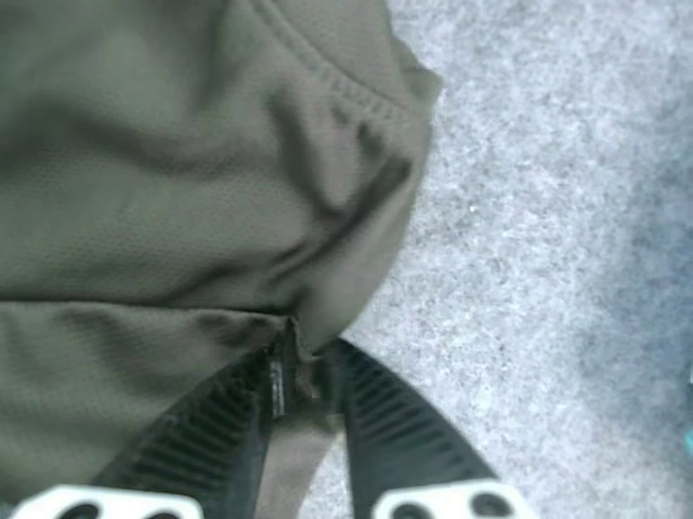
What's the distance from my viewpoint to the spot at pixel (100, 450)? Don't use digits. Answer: One hundred eighteen millimetres.
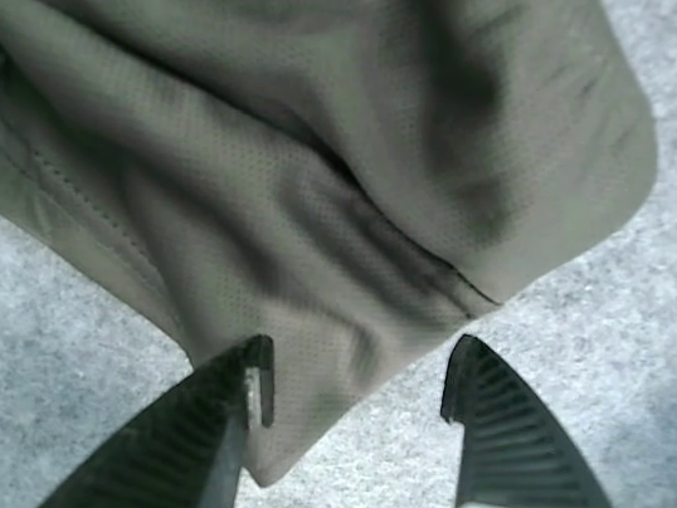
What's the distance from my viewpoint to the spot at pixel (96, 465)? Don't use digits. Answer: Eighty-six millimetres.
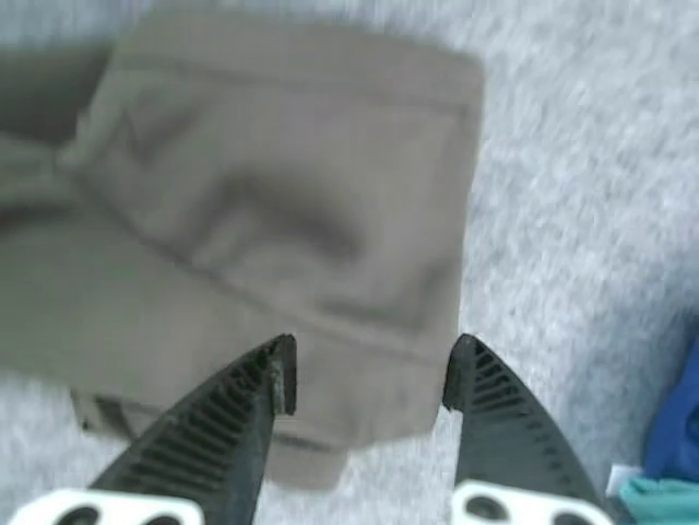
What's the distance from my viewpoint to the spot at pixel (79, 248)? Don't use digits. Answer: One hundred sixty-three millimetres.
